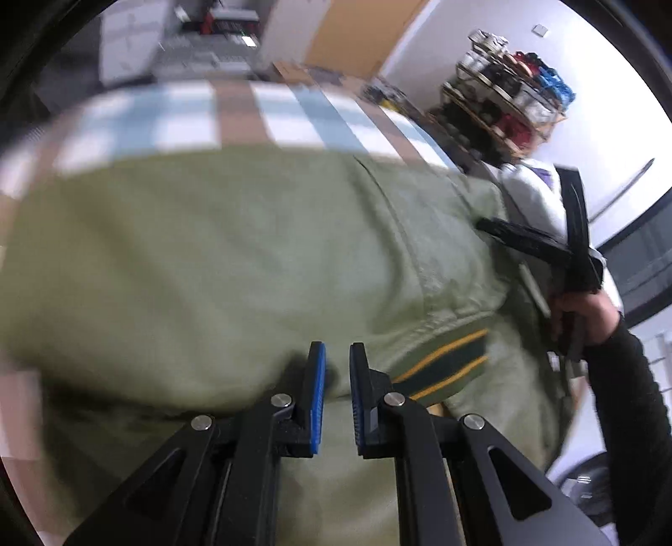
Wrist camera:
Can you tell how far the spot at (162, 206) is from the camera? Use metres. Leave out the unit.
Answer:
0.129
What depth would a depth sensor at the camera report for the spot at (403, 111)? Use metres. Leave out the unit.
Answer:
1.265
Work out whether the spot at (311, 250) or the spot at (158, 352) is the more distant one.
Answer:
spot at (311, 250)
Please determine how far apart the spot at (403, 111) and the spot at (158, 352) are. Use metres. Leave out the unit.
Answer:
1.681
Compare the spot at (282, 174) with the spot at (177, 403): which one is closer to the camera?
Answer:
spot at (177, 403)
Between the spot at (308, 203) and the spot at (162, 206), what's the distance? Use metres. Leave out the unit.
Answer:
0.102
